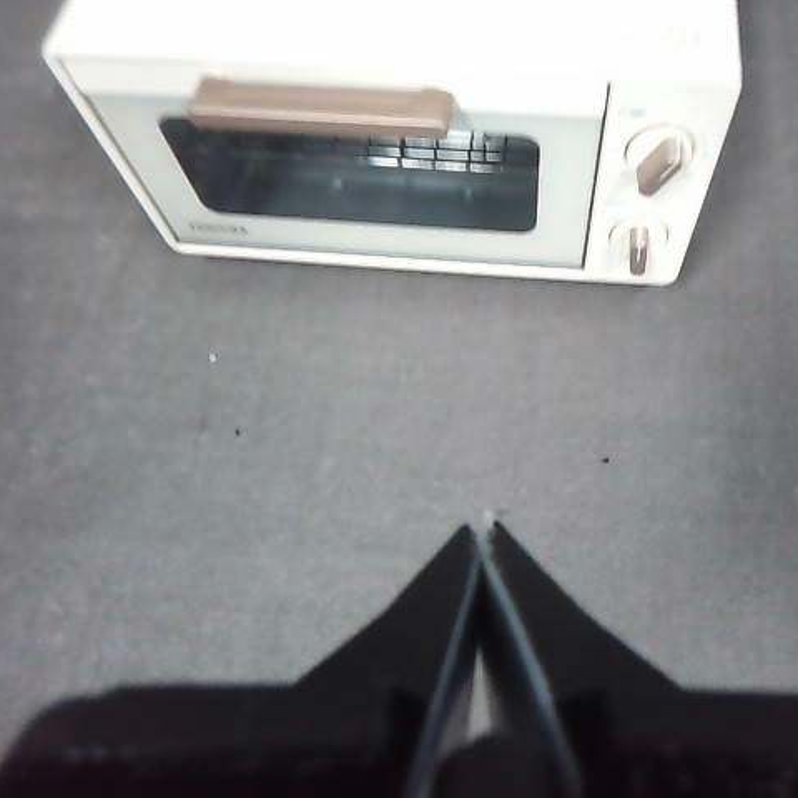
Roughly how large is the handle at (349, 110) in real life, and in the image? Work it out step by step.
Actual size ≈ 13.0 cm
Edge pixels: (192, 103), (449, 115)
Size in the image = sqrt((449 - 192)^2 + (115 - 103)^2) = 257 px
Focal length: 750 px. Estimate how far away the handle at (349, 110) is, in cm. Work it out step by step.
Distance = focal length * actual size / size in the image = 750 * 13.0 / 257 = 37.9 cm
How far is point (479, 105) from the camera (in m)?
0.392
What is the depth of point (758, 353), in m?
0.533
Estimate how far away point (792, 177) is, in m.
0.600
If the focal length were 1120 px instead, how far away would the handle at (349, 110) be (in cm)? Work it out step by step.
Distance = focal length * actual size / size in the image = 1120 * 13.0 / 257 = 56.7 cm
